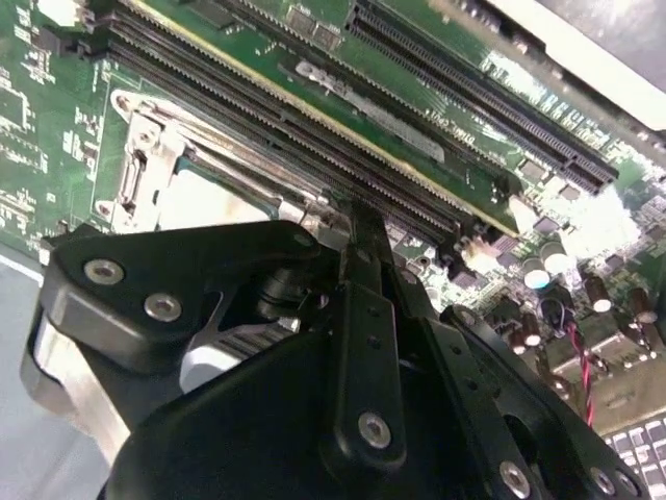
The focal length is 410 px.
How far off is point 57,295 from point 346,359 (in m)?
0.049

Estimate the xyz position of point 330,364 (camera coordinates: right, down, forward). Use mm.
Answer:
(0, 22, 77)

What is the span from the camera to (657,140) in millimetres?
120

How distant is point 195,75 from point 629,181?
0.144m

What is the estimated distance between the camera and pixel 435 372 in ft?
0.282

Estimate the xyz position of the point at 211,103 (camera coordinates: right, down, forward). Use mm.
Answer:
(-41, -49, 139)

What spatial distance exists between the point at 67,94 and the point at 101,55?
3.3cm

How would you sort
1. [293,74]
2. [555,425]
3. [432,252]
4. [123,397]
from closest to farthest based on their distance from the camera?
[123,397] < [555,425] < [293,74] < [432,252]

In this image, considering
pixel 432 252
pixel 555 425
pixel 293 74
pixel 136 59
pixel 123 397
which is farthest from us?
pixel 432 252

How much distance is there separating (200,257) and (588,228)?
130 mm

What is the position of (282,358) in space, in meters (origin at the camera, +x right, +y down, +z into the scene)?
(-0.009, 0.021, 0.076)

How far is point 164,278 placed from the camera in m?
0.076

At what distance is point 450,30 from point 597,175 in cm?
6.0

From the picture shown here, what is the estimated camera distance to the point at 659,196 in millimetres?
130

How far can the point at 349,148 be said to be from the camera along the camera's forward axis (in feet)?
0.457

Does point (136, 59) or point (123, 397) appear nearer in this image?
point (123, 397)

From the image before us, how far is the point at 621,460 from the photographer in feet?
0.279

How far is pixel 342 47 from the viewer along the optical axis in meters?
0.122

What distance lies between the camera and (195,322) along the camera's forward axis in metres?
0.071

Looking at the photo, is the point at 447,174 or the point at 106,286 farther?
the point at 447,174

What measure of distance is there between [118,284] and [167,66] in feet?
0.319

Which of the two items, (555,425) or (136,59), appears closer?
(555,425)

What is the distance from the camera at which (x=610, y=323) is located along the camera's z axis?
15.2cm
